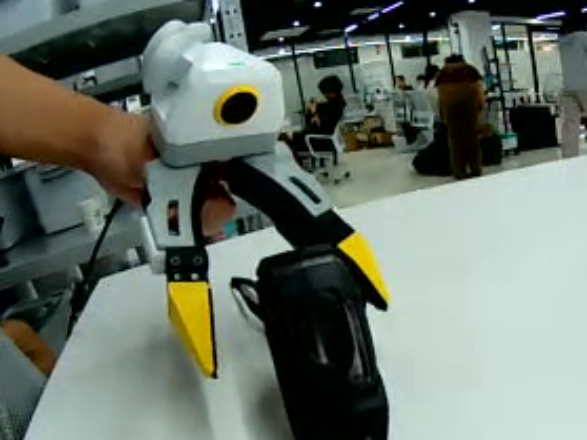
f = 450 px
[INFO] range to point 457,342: 25 cm
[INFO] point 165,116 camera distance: 25 cm
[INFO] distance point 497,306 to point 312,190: 15 cm
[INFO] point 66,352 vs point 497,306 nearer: point 497,306
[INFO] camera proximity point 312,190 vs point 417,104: point 312,190
